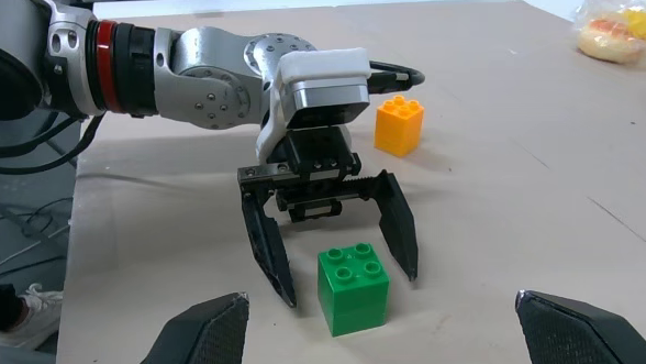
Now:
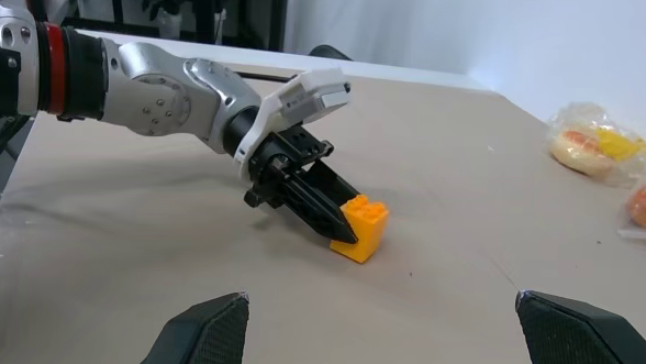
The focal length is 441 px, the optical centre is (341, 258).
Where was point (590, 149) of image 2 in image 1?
[619, 34]
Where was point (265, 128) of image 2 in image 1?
moved
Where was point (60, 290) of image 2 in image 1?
[147, 219]
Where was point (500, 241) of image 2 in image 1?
[532, 134]
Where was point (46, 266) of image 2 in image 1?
[129, 203]
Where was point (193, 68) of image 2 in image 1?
moved
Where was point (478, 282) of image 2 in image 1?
[514, 170]
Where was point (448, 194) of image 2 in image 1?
[476, 99]
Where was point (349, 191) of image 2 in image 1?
moved
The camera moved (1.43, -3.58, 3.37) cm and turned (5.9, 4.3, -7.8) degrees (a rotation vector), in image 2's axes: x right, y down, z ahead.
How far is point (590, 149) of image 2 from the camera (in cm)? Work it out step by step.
Match in image 1: (619, 34)
Lens distortion: small
Corrected for the turn = (619, 34) rotated by (-5.9, -4.3, 7.8) degrees = (587, 130)
Disparity in y = 130 - 149 = -19 px
Pixels from centre = 130 - 258 = -128 px
Depth = (focal length * move down - pixels from centre * move ahead) / disparity = (441 * (-3.58) - (-128) * 3.37) / (-19) = (-1578.78 - (-431.36)) / (-19) = -1147.42 / (-19) = 60.4 cm
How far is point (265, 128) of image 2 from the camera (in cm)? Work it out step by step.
Match in image 1: it moved, so can't triangulate
Depth by eye: about 32.6 cm
